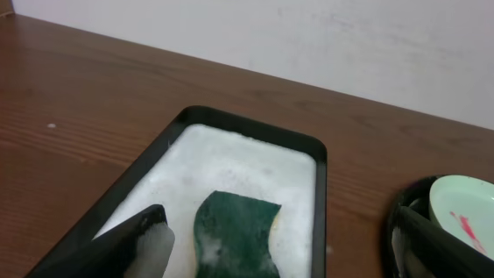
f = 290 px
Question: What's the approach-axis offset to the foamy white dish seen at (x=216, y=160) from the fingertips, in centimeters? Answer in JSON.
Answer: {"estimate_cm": 20.3}

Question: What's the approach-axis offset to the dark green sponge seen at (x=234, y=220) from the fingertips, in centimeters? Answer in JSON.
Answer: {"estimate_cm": 11.2}

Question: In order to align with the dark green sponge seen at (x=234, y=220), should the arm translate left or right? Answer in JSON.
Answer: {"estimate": "left"}

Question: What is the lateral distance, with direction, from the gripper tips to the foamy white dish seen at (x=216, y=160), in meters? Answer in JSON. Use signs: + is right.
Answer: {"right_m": -0.071}

